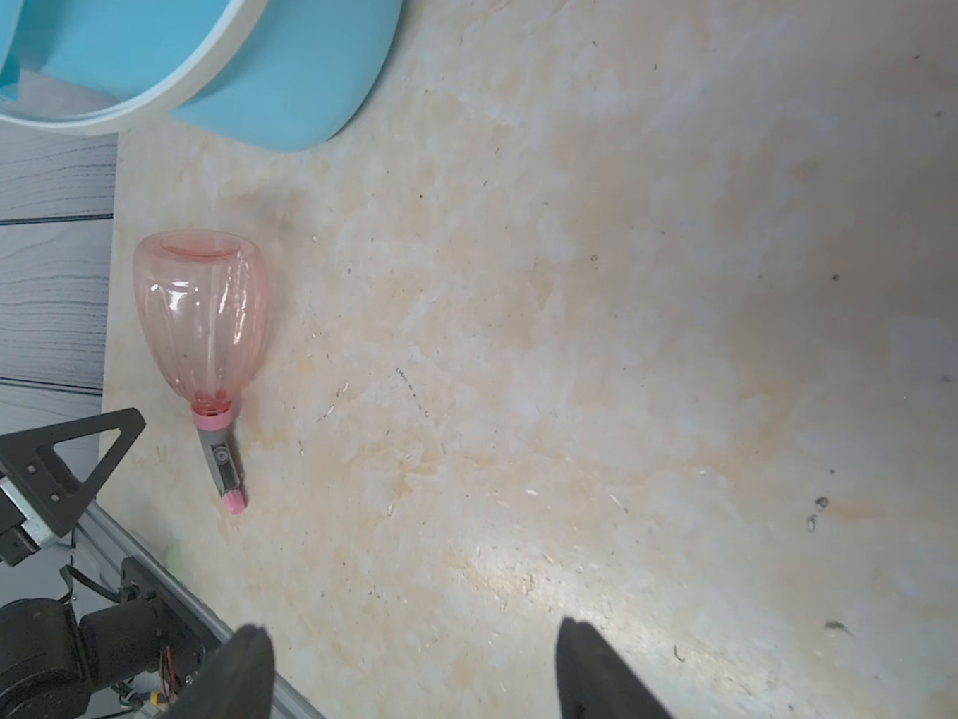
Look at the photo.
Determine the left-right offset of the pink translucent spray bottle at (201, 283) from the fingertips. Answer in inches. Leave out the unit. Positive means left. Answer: +5.4
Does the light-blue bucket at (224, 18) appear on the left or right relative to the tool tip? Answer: left
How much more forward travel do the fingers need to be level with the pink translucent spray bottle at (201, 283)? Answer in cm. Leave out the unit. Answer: 22.4
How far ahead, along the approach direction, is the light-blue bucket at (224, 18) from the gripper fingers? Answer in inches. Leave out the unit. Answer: 6.6
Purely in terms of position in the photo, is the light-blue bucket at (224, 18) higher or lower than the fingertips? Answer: higher
